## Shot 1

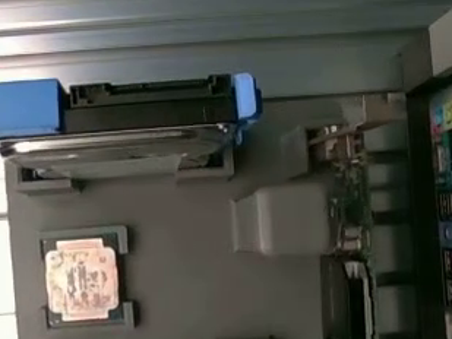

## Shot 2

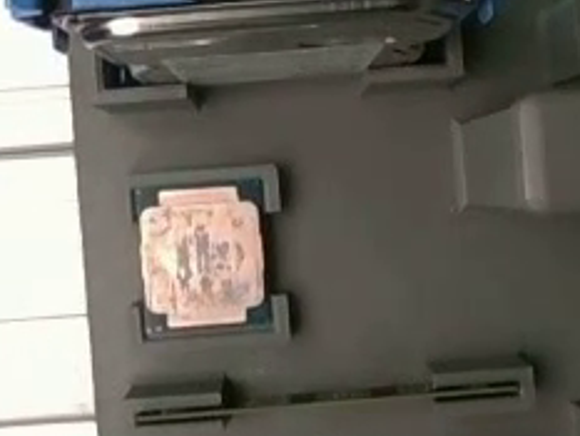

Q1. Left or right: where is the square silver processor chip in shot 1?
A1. left

